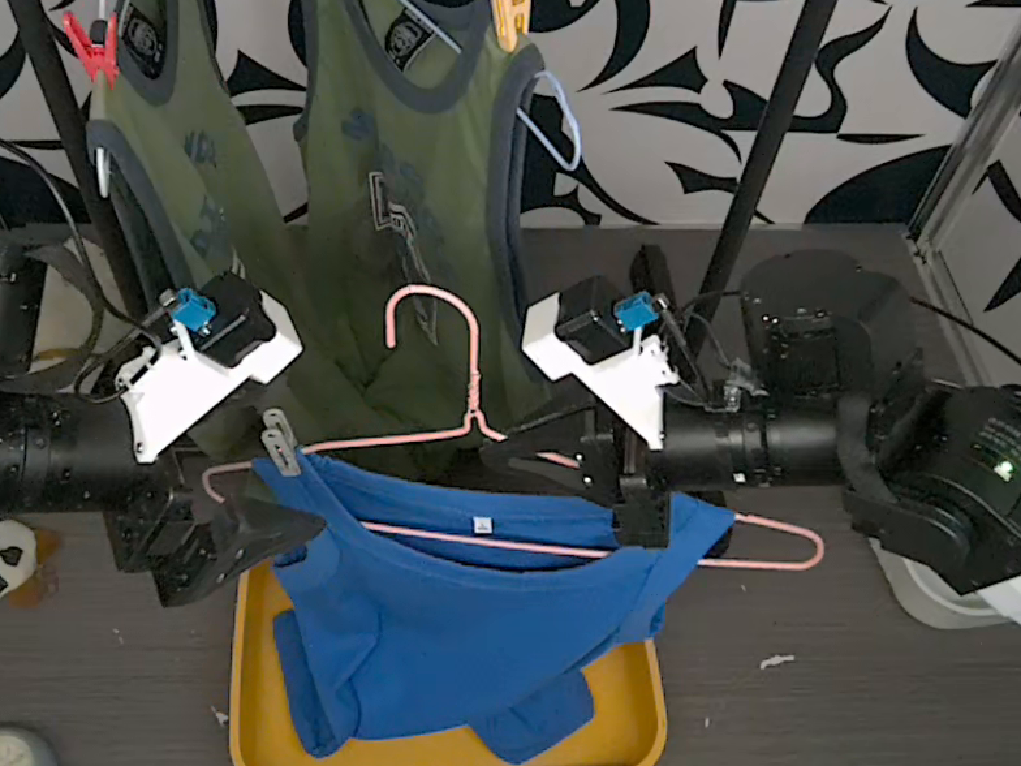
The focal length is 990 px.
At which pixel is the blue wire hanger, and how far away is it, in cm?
(550, 111), 115.8 cm
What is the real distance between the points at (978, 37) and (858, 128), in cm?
15.4
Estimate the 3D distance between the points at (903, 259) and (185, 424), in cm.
105.7
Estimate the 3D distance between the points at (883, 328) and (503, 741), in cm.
54.8
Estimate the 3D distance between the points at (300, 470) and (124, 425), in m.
0.18
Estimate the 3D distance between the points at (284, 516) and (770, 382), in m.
0.24
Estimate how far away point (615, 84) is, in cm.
110.8
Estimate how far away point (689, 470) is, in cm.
50.5
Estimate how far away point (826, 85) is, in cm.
112.6
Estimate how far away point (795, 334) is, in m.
0.44
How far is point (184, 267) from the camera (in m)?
0.67
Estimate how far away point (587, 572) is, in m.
0.63
